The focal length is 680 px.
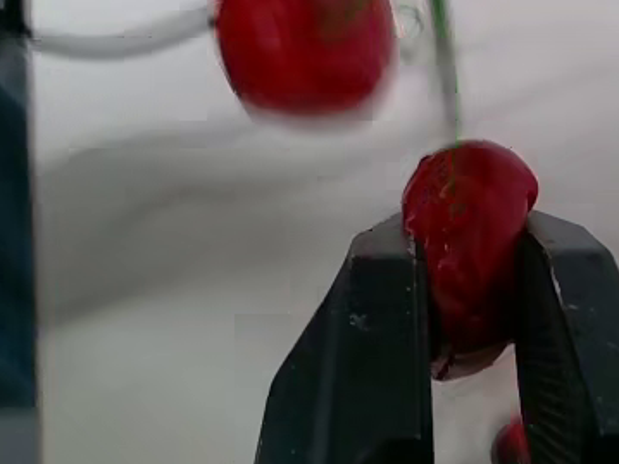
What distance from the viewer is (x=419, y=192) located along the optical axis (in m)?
0.085

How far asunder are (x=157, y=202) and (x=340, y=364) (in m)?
0.270

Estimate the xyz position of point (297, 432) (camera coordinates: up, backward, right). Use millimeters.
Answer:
(-18, -63, -1)

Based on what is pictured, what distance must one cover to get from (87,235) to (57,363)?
0.198ft

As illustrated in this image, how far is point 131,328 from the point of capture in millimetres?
291

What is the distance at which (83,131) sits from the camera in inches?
14.27

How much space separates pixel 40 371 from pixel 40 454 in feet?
0.114

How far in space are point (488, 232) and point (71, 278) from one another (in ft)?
0.876

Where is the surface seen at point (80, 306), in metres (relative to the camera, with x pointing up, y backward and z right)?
(-0.031, -0.306, -0.096)

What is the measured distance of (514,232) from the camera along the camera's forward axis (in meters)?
0.081

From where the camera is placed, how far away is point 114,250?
0.316 meters

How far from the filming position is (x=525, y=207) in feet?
0.275

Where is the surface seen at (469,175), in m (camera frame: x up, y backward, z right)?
(0.007, -0.082, 0.020)

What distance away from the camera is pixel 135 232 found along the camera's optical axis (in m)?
0.318

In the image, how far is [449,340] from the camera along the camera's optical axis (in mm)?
81

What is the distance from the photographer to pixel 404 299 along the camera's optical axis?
70 mm
